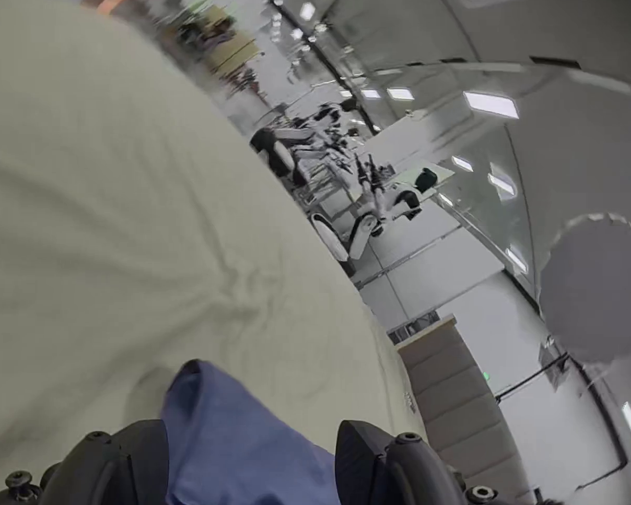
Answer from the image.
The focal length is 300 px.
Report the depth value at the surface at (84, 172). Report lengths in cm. 20.1cm, roughly.
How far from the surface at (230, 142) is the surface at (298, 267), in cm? Straight line: 42.4cm.
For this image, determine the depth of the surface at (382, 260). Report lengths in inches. Roughly 164.8in.
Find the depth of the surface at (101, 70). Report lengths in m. About 0.342m.
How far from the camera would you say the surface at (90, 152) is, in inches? 8.7in from the camera.
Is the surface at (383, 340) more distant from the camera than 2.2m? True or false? false
